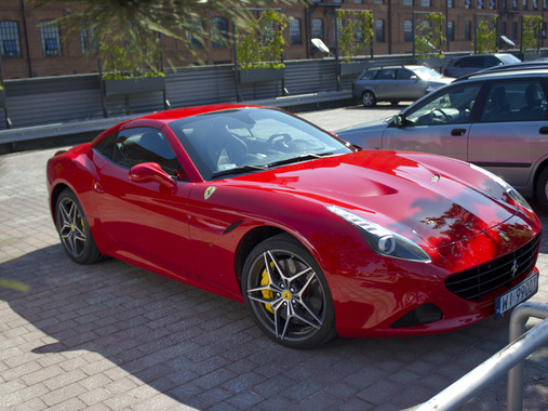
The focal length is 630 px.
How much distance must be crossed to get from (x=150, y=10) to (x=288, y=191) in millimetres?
2530

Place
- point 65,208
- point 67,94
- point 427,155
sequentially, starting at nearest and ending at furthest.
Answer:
point 427,155 → point 65,208 → point 67,94

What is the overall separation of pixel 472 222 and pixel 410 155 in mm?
1426

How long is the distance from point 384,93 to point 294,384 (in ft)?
74.9

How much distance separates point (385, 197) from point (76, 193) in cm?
336

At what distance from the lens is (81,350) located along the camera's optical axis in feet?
14.6

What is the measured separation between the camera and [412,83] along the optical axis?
80.5 feet

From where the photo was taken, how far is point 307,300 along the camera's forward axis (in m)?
4.14

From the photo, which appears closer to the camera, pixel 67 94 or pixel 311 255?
pixel 311 255

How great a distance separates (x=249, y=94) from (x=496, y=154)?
19.6 m

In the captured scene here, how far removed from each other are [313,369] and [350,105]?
25095 mm

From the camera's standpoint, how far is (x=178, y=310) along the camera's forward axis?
5116 millimetres

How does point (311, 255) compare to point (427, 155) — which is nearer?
point (311, 255)

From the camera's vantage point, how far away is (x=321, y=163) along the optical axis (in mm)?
5059

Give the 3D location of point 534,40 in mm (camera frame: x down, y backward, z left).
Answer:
(-11635, -44399, -18391)

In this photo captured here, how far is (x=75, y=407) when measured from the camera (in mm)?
3690

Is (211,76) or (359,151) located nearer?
(359,151)

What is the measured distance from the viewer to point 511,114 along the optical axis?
24.2 ft

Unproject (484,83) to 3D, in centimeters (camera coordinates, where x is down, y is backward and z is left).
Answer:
(-147, -761, -255)

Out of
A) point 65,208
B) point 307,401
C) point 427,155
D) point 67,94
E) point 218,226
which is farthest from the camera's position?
point 67,94

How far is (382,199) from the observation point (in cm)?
423

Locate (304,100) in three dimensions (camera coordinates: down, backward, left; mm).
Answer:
(-4372, -26091, -1257)

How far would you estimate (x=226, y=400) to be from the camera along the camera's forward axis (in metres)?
3.64
